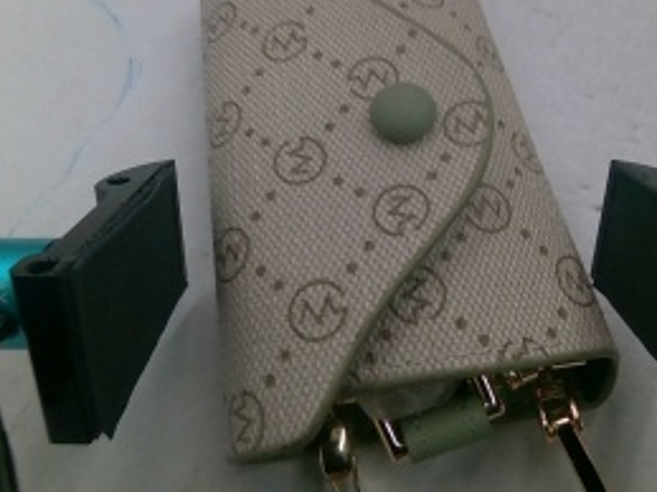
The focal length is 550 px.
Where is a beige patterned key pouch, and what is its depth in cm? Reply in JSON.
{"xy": [404, 295], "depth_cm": 7.8}
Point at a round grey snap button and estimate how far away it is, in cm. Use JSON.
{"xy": [402, 107], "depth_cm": 8.3}
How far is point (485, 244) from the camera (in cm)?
8.2
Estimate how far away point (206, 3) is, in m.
0.109
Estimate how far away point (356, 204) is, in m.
0.080
